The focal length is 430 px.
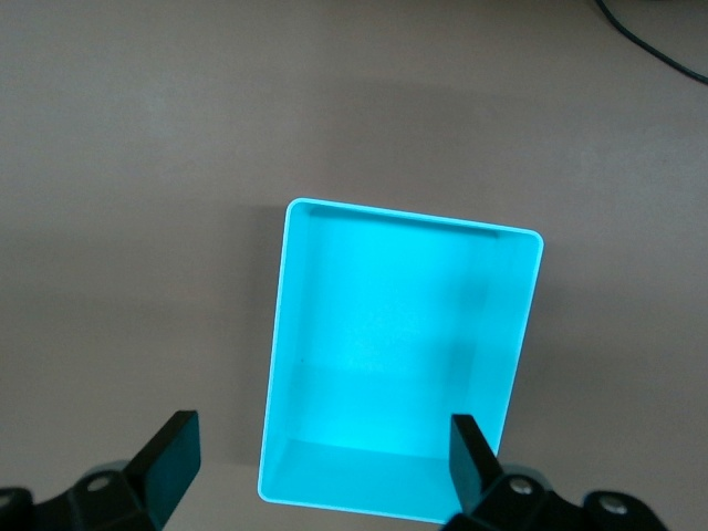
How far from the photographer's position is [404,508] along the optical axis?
43.7cm

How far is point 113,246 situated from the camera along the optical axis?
1.622ft

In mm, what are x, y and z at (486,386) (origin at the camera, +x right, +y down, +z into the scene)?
(140, 129, 461)

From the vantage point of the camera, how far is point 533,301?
19.56 inches

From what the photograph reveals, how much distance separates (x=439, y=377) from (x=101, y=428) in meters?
0.426

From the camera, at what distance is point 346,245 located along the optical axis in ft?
1.598

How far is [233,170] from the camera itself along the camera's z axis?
47.9cm

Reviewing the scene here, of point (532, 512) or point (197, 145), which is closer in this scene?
point (532, 512)

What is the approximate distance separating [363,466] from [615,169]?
1.448 ft

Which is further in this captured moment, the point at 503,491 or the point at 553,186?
the point at 553,186

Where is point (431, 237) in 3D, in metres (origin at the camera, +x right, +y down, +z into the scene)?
(0.085, -0.034, 0.485)

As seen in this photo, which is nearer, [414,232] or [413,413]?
[414,232]

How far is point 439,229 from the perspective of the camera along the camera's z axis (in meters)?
0.484

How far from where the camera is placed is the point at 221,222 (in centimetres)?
48.8

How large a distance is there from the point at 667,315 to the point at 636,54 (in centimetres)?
29.4

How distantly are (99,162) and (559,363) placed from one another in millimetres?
582

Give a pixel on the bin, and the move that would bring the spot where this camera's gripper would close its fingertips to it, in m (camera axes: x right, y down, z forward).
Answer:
(299, 332), offset (-0.056, 0.016, 0.336)

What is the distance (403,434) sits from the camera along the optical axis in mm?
522
